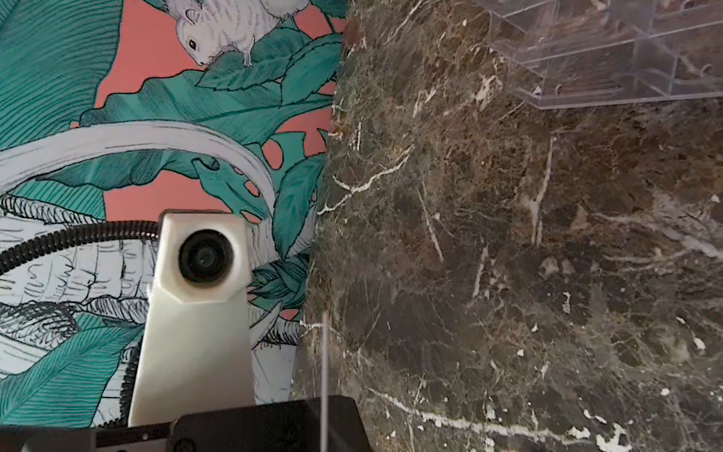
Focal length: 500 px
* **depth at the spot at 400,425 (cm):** 48.7
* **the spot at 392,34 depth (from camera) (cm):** 62.2
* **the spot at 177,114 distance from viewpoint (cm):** 74.2
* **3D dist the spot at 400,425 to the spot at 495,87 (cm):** 29.8
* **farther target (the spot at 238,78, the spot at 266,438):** spot at 238,78
